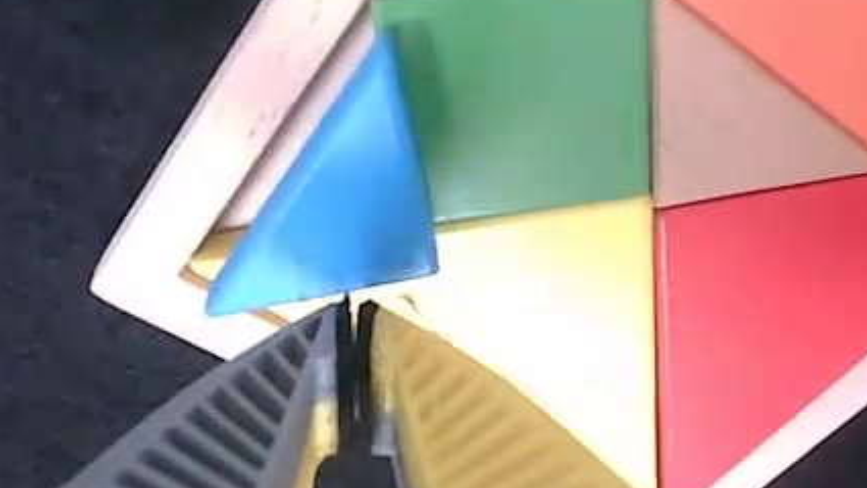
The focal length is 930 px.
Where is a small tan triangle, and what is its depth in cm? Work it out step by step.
Position in the image: (739, 119)
Edges: (671, 205), (772, 77)
Size in the image = sqrt((772 - 671)**2 + (205 - 77)**2) = 163 px
Actual size ~ 2.3 cm
Depth = focal length * actual size / size in the image = 930 * 2.3 / 163 = 13.1 cm
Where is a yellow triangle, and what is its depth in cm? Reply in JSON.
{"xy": [553, 321], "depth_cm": 15.0}
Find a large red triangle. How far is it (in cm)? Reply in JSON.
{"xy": [847, 305], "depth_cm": 15.2}
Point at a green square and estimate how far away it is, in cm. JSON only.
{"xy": [533, 78], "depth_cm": 12.7}
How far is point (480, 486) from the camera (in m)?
0.10
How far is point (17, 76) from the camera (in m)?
0.13
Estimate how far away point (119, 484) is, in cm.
9.2
